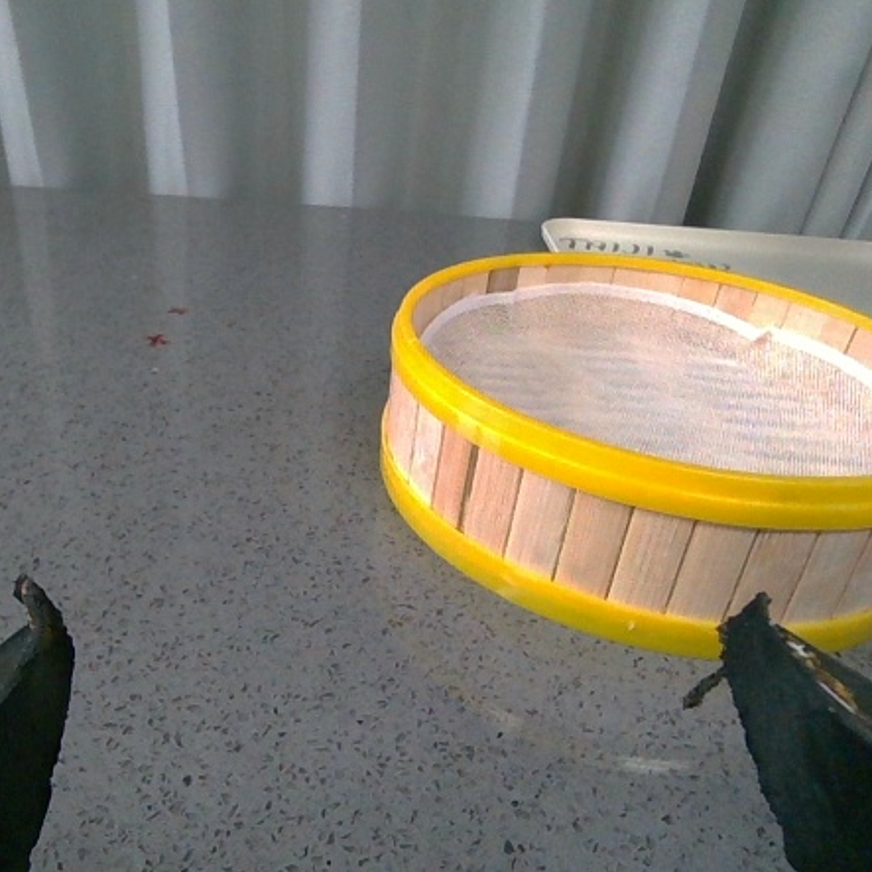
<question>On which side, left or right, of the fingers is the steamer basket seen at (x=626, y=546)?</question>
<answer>Right.</answer>
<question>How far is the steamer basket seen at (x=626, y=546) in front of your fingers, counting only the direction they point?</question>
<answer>11.9 cm.</answer>
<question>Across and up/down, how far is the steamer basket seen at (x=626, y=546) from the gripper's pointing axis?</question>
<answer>Right: 8.4 cm / down: 6.9 cm.</answer>
